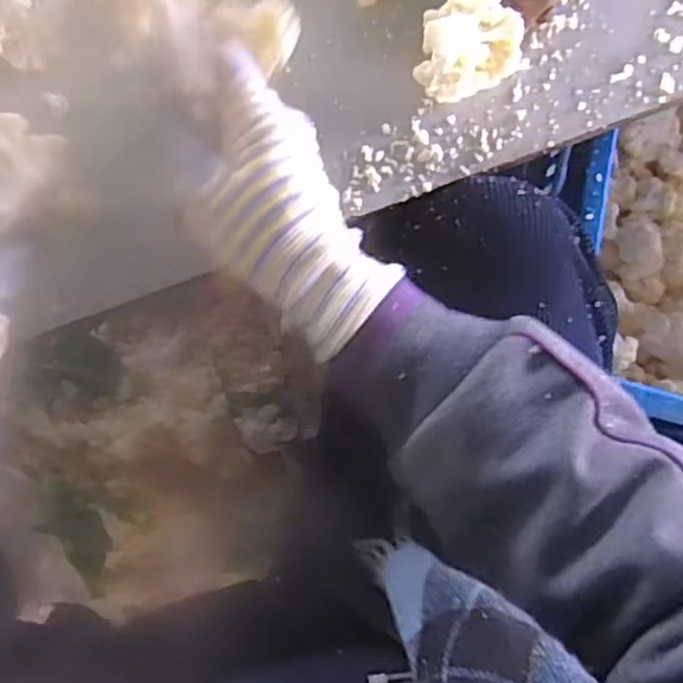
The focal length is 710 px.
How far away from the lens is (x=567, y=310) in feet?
1.208

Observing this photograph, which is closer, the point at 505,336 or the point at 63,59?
the point at 505,336

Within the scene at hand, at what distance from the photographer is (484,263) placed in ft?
1.189

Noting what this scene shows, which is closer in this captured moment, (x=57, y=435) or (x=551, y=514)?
(x=551, y=514)

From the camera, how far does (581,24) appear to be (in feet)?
1.340

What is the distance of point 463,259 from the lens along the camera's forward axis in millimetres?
363

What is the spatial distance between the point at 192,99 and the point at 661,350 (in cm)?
45.2

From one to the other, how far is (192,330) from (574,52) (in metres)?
0.351

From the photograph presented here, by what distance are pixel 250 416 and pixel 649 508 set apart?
0.352 meters

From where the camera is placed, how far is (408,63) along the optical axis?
388 millimetres

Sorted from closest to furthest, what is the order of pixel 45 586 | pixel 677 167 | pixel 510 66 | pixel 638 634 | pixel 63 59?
pixel 638 634 < pixel 63 59 < pixel 510 66 < pixel 45 586 < pixel 677 167

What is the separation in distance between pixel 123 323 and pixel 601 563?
0.431 m

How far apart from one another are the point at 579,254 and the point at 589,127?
0.081 metres

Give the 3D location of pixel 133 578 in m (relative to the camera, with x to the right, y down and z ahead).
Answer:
(-0.172, 0.193, 0.583)

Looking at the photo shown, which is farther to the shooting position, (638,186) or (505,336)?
(638,186)

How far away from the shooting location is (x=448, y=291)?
1.199 feet

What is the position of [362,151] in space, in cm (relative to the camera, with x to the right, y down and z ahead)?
(1.1, -10.4, 38.0)

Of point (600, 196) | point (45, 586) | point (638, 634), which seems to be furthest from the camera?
point (45, 586)

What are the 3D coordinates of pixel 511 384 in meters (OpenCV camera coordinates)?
(0.065, 0.016, 0.283)

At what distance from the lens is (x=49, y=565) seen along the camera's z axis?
56.3 cm

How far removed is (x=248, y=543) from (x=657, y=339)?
14.61 inches

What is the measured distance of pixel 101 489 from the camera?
566 millimetres

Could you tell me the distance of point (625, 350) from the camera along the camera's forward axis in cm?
56.8
